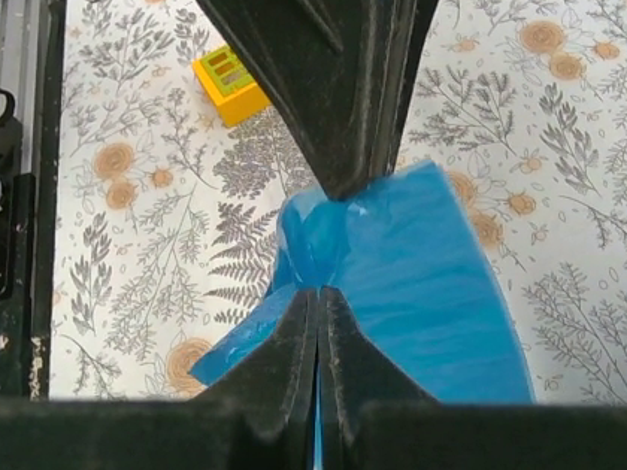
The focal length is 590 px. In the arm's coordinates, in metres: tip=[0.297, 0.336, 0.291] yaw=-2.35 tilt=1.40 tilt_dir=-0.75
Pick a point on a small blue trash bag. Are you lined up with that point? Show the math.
Small blue trash bag: pixel (399, 248)
Where the gripper would land if lowered vertically: (383, 464)
Offset right in the image ≈ 0.021 m
Offset up in the image ≈ 0.014 m
Image right, in the arm's axes = (cos(yaw), sin(yaw)) = (cos(-2.35), sin(-2.35)) = (-0.703, -0.711)
Image up, in the arm's axes = (-sin(yaw), cos(yaw)) = (0.711, -0.703)
Move = offset right × image right + offset up × image up = 0.021 × (-0.703, -0.711) + 0.014 × (0.711, -0.703) = (-0.005, -0.025) m
New position = tip + move = (0.297, 0.336) + (-0.005, -0.025) = (0.292, 0.311) m
Length of the move = √((-0.005)² + (-0.025)²) = 0.025 m
Lined up (within 0.02 m)? 0.025 ≥ 0.02, so no
